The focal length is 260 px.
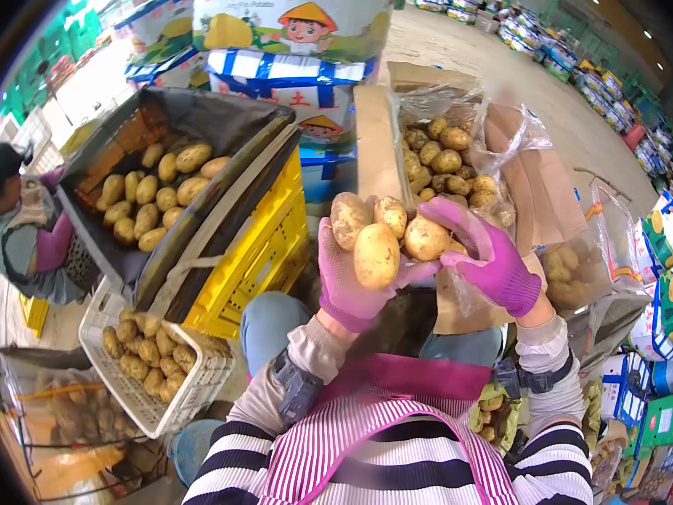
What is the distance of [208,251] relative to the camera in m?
0.361

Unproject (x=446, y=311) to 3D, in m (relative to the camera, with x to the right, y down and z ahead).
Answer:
(0.192, 0.102, 0.414)

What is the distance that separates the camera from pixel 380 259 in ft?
0.919

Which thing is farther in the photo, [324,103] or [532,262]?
[324,103]

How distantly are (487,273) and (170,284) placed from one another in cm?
39.8

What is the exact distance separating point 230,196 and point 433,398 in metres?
0.538

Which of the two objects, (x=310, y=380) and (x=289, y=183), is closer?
(x=310, y=380)

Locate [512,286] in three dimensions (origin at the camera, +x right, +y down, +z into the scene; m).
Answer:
(0.184, 0.032, 0.223)

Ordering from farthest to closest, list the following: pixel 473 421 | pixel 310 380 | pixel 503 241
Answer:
pixel 473 421
pixel 310 380
pixel 503 241

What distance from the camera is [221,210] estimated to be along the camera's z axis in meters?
0.354

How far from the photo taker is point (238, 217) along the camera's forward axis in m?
0.397

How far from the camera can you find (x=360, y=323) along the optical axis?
0.312m

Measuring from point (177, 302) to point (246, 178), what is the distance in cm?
22.0

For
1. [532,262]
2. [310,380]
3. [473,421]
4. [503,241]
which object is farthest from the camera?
[473,421]

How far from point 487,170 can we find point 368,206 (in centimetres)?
43.1

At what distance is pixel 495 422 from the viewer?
598 mm

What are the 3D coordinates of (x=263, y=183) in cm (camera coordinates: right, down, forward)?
(-12.4, -11.8, 42.0)

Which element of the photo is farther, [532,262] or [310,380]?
[532,262]

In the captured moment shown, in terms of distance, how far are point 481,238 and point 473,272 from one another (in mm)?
37

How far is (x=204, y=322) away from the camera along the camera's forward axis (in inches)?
17.53

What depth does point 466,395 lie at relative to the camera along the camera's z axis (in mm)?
423

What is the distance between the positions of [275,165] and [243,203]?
8.9 centimetres

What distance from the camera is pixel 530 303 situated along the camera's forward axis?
219 millimetres
